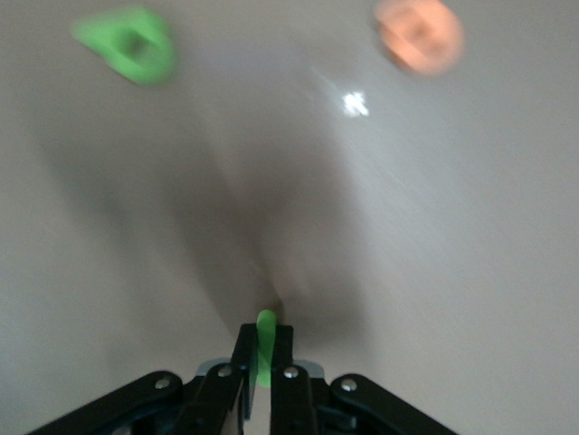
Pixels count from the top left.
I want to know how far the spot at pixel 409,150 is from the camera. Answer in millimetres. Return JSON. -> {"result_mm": 150}
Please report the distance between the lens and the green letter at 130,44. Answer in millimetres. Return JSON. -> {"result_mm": 142}
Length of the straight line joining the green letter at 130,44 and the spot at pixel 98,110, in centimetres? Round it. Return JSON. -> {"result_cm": 3}
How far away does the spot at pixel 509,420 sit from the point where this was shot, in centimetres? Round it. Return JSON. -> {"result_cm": 17}
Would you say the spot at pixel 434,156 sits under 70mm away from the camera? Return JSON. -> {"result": false}
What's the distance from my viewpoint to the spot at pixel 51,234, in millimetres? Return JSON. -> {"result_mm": 159}
